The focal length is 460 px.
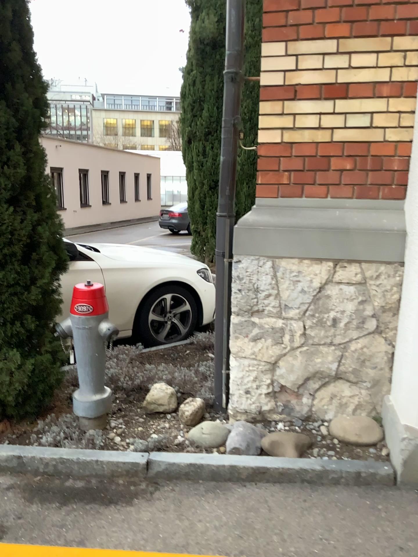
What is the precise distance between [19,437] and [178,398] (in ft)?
3.36

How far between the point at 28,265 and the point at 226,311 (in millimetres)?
1194

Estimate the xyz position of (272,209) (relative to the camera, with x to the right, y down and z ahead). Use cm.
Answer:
(34, -34, 248)

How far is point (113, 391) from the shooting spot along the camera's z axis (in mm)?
3309

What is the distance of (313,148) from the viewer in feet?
7.91

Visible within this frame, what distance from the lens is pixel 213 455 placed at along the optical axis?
2.27 metres

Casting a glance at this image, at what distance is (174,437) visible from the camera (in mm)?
2643

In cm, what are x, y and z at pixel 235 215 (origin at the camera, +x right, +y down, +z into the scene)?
(15, -31, 252)

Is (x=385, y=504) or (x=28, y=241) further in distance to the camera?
(x=28, y=241)

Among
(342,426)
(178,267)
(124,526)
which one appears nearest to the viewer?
(124,526)

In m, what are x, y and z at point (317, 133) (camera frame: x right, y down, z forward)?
(0.57, -0.72, 2.39)

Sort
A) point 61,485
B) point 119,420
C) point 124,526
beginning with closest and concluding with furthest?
1. point 124,526
2. point 61,485
3. point 119,420

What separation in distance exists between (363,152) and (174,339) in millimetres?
2857

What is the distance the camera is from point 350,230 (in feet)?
7.77

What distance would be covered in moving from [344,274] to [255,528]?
1.27m

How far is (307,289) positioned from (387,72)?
115 centimetres

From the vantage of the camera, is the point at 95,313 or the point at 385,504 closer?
the point at 385,504

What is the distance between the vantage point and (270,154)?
2.45 m

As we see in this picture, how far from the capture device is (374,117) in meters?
2.33

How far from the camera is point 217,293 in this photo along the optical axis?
2826mm

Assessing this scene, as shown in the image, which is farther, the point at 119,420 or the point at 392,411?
the point at 119,420

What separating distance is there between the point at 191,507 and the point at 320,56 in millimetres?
2236

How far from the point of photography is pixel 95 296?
8.35 feet
